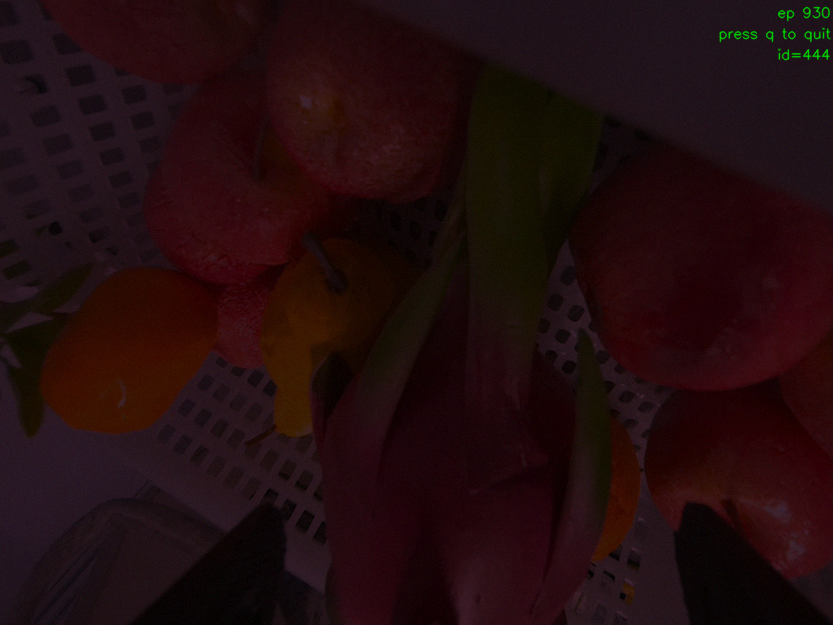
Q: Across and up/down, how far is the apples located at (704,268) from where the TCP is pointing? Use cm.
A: 4.7 right / 4.5 up
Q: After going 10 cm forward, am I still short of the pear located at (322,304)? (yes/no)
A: No.
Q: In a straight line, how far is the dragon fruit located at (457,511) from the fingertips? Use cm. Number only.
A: 1.1
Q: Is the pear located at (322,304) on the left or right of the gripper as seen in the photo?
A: left
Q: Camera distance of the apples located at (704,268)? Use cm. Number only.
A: 9.3
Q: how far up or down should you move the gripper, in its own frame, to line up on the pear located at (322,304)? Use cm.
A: 1.6 up
